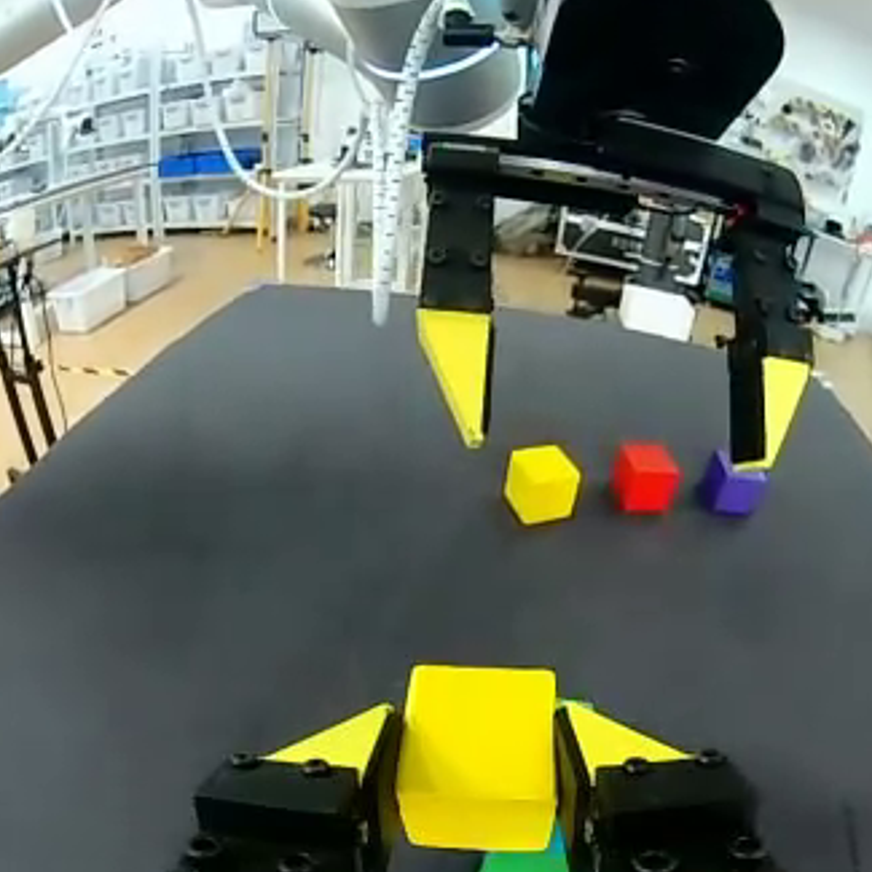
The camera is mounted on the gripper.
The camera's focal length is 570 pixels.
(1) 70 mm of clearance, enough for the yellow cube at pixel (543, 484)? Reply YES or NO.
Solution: YES.
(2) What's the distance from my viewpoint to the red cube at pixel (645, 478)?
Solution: 328 mm or so.
